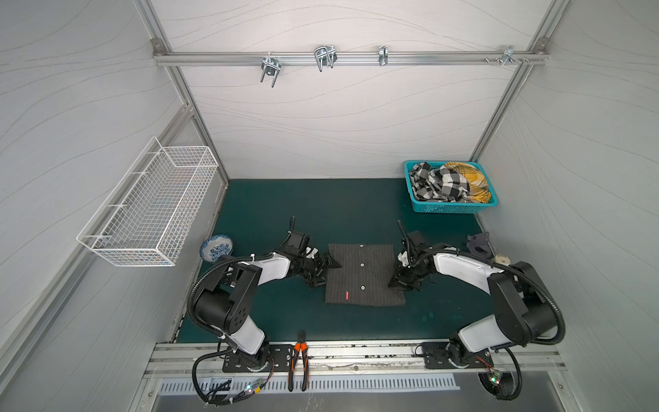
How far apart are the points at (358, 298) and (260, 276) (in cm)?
43.7
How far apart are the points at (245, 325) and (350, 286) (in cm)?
40.2
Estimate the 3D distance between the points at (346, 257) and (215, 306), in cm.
54.8
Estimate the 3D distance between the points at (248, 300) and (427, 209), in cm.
84.1
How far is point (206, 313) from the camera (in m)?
0.468
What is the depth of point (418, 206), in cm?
106.7
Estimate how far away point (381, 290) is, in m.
0.850
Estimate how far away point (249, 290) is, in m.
0.471
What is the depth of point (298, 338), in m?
0.787
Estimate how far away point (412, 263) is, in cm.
78.1
